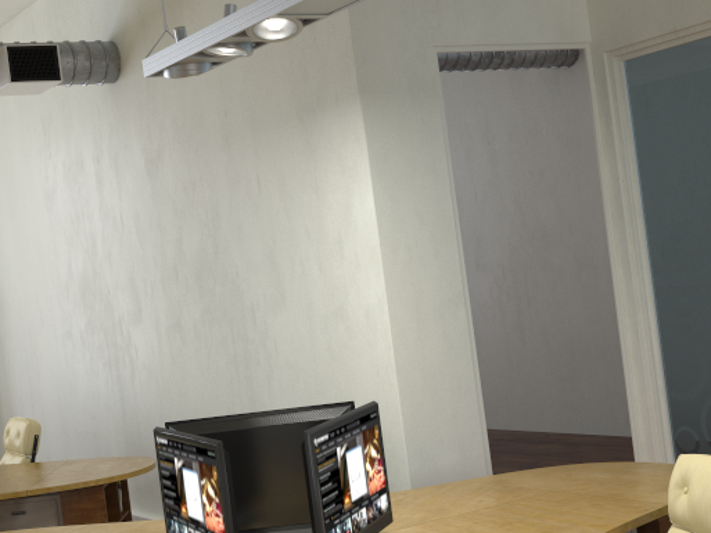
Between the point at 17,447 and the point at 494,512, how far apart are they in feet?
16.3

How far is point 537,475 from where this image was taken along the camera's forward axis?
6.10m

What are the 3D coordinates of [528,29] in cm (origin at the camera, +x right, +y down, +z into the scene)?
(99, -139, 748)

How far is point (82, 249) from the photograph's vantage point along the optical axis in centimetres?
989

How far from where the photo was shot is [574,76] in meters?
11.8

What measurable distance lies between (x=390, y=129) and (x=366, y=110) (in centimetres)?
18

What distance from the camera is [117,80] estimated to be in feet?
29.7

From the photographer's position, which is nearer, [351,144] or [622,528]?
[622,528]

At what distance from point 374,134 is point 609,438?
5946mm

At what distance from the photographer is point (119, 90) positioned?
29.7 ft

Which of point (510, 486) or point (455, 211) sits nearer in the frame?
point (510, 486)

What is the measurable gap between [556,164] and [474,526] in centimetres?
745

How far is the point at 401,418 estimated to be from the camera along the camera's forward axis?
6.72m

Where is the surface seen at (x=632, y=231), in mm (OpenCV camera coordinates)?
(1632, -204, 7705)

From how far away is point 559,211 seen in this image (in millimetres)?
12146

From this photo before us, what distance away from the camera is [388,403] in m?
6.79

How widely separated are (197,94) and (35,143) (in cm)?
292

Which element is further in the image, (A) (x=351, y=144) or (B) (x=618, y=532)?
(A) (x=351, y=144)

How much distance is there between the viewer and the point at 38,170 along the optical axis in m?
10.5

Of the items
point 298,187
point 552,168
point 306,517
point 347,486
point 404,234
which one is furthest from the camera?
point 552,168

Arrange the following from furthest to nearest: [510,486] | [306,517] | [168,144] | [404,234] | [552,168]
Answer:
[552,168] > [168,144] > [404,234] > [510,486] > [306,517]

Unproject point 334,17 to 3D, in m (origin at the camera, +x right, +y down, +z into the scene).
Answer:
(-0.12, -1.37, 6.83)

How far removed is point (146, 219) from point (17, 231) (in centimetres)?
265
